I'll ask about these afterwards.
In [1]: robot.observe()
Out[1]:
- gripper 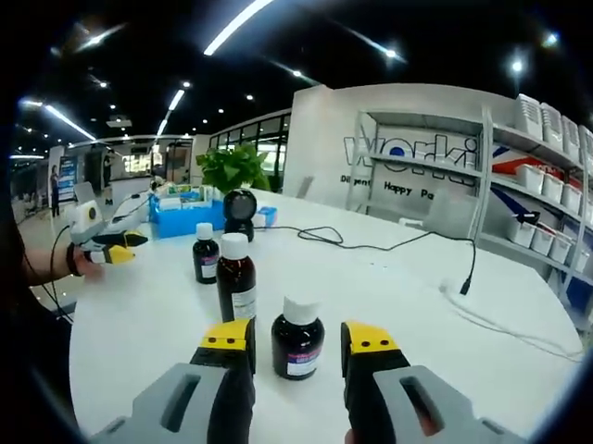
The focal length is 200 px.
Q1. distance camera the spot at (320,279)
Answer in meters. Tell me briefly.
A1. Maybe 0.36 m.

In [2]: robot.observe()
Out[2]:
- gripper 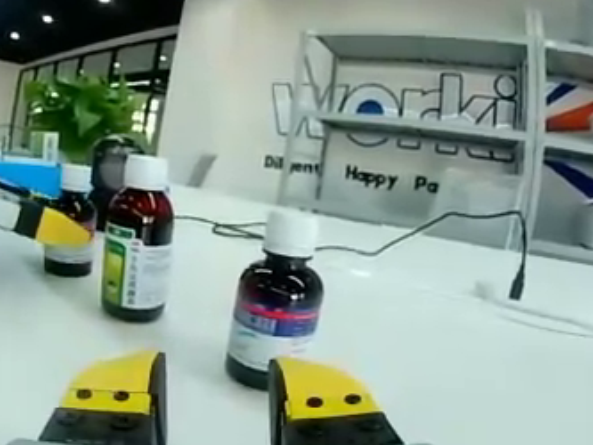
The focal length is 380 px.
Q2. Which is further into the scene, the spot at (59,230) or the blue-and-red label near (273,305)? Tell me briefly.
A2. I think the spot at (59,230).

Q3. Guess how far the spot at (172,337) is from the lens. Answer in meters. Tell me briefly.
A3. Around 0.24 m.

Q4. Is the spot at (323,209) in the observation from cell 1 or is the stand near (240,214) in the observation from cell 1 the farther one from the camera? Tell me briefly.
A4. It's the spot at (323,209) in the observation from cell 1.

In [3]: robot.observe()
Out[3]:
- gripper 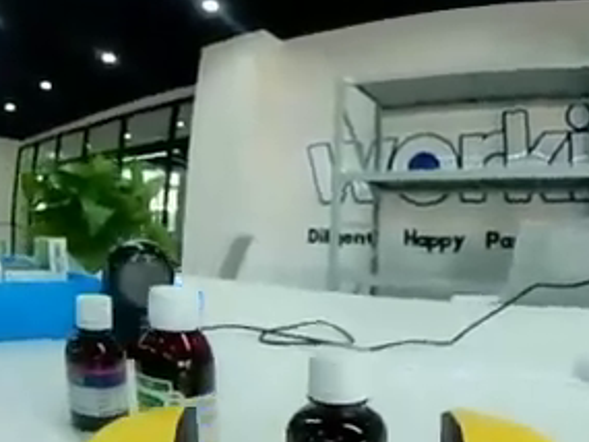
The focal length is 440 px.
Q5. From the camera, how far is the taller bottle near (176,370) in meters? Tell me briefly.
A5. Close to 0.22 m.

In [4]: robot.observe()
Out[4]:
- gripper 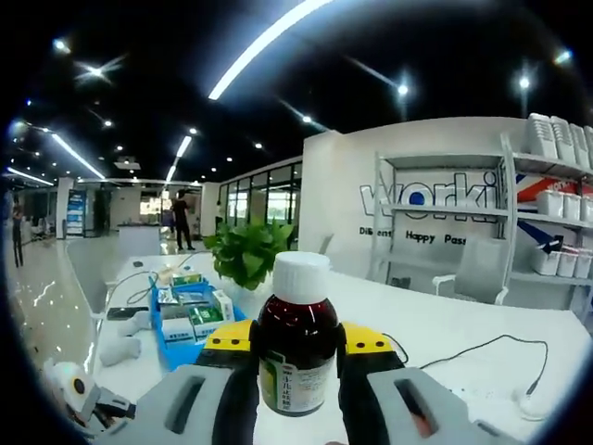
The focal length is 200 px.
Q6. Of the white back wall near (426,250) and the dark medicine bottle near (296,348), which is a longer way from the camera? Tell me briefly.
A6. The white back wall.

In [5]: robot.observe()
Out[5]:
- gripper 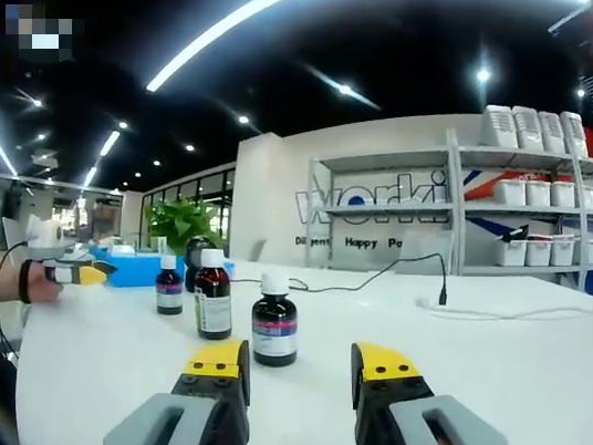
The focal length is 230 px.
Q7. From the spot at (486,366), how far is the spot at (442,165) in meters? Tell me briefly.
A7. Just about 2.71 m.

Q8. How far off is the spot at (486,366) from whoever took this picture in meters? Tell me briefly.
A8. Around 0.15 m.

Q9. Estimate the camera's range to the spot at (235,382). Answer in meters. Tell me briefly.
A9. Close to 0.06 m.

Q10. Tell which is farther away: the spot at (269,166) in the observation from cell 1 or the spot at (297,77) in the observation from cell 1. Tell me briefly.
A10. It's the spot at (269,166) in the observation from cell 1.

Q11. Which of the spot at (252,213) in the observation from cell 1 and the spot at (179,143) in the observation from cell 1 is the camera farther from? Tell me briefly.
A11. Probably the spot at (179,143) in the observation from cell 1.

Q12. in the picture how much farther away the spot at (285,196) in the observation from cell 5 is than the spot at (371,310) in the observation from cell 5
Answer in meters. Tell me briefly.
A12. by 2.92 m

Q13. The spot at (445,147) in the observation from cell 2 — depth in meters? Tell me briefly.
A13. Roughly 2.46 m from the viewpoint.

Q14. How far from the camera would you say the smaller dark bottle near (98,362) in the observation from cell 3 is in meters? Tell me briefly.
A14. It's roughly 0.28 m from the lens.

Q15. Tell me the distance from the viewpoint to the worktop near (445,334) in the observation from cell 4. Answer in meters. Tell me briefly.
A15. Estimated at 0.42 m.

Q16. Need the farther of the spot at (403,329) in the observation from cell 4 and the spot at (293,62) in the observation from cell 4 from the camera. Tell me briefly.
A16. I'd go with the spot at (293,62) in the observation from cell 4.

